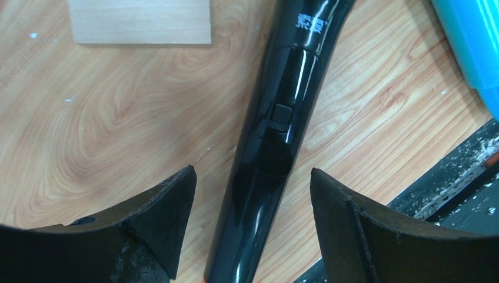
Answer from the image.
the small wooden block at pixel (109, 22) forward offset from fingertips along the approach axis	0.058 meters
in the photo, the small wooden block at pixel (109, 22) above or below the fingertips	above
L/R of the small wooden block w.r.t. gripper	left
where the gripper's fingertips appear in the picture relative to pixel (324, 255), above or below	above
